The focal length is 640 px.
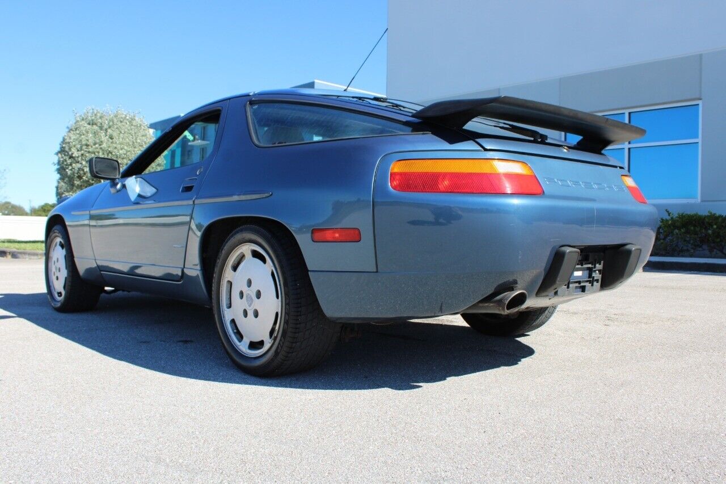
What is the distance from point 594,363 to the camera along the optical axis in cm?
334

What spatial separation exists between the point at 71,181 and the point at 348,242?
1054 inches

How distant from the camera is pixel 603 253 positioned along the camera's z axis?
3.06m

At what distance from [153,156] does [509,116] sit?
2546 mm

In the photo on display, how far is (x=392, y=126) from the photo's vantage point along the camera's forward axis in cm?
280

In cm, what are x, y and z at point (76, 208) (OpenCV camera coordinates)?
(-215, -25, 484)

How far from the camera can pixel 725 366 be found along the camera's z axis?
3.28 metres

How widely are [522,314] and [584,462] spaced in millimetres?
1824

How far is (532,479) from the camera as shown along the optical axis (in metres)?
1.89

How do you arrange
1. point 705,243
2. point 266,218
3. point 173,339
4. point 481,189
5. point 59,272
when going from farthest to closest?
point 705,243
point 59,272
point 173,339
point 266,218
point 481,189

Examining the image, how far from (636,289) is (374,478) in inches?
229

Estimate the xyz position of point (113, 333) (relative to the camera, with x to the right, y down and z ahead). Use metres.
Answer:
(-1.61, 0.59, 4.16)

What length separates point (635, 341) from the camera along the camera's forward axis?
12.9 ft

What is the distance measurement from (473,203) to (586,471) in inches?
41.8

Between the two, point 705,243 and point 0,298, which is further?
point 705,243

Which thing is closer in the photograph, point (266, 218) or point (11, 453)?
point (11, 453)

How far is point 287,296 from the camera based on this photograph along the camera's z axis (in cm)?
284

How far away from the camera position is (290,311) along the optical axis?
2.82 meters

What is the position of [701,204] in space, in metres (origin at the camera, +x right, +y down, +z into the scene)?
(6.83, -0.76, 12.99)

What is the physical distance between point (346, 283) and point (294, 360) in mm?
471

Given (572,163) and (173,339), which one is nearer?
(572,163)

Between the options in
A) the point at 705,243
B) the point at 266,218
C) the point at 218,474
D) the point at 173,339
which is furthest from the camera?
the point at 705,243

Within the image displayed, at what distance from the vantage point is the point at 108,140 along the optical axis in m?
26.4
